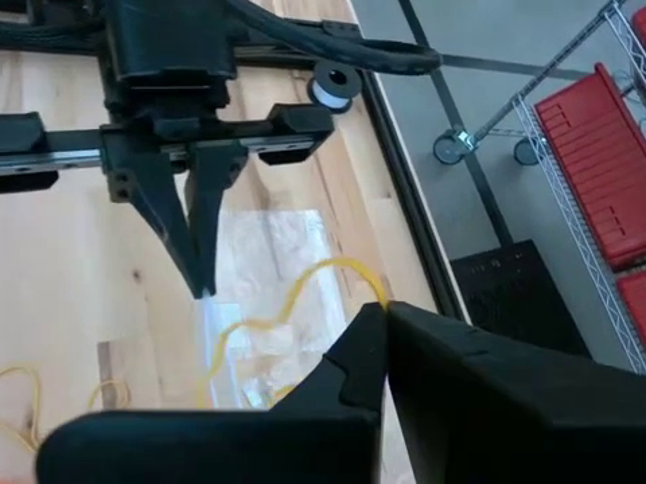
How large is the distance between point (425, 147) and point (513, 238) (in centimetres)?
48.7

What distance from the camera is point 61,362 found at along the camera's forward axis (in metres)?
0.37

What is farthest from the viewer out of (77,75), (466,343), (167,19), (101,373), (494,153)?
(494,153)

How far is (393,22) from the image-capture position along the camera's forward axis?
2023 millimetres

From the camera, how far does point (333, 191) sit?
53.9cm

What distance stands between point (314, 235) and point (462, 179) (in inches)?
52.09

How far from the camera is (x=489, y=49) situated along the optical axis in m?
2.19

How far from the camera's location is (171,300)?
1.376 feet

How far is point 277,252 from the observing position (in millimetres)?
479

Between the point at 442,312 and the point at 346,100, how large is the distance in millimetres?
302

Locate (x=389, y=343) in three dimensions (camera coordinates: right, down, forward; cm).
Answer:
(1.4, 2.1, 8.9)

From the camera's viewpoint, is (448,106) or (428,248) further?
(448,106)

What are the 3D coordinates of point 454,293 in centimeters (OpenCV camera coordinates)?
(15.8, 6.2, 51.5)

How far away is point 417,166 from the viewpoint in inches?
63.94

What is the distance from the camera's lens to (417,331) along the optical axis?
0.08 m

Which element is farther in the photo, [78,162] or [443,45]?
[443,45]

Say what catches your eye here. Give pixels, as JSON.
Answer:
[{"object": "yellow rubber band", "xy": [299, 288]}]

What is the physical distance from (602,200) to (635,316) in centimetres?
32.5
